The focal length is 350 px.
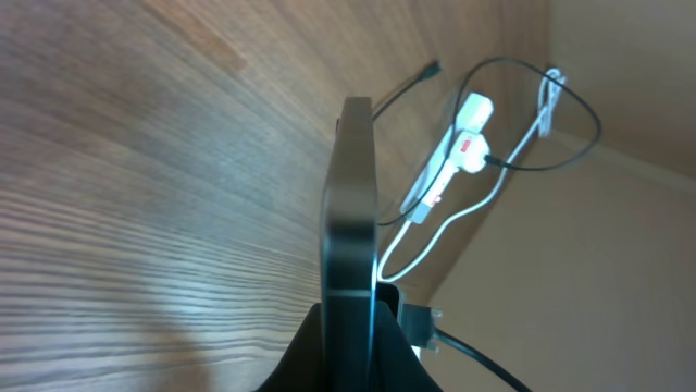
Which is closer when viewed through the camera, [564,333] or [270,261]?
[270,261]

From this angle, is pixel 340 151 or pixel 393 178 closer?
pixel 340 151

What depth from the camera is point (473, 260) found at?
85.1 cm

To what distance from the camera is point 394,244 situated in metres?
0.533

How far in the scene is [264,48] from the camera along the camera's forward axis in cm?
25.0

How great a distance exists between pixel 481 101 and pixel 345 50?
10.34 inches

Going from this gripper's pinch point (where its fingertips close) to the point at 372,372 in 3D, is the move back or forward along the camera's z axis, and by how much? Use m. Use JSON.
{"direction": "back", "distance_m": 0.025}

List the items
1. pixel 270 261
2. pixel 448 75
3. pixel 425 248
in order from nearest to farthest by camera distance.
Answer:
pixel 270 261 < pixel 448 75 < pixel 425 248

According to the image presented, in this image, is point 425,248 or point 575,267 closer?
point 425,248

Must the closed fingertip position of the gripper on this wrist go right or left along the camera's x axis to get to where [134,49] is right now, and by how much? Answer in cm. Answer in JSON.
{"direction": "left", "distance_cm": 11.9}

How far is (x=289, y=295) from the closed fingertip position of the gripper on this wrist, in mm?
345

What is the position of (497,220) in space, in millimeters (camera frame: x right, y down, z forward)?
(359, 57, 852)

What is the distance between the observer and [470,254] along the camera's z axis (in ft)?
2.819

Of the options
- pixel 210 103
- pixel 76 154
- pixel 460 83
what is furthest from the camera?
pixel 460 83

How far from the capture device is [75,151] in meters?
0.199

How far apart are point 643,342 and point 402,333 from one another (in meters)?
0.831

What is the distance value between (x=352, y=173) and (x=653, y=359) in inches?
33.76

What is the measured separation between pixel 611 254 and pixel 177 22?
2.795ft

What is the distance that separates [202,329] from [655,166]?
0.898m

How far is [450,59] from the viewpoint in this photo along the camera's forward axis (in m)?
0.425

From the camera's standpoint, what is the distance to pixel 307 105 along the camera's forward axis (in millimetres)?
302

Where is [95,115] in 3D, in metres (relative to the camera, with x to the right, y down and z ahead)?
(-0.144, -0.046, 0.198)

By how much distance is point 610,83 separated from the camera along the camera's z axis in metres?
0.619

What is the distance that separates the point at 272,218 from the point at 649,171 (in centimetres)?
81.1

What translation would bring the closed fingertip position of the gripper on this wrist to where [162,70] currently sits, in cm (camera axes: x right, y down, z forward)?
(-11.1, -11.0, 11.6)

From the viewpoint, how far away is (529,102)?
68.9 cm

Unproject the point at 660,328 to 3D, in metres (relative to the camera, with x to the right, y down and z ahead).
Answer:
(0.579, 0.244, 0.649)
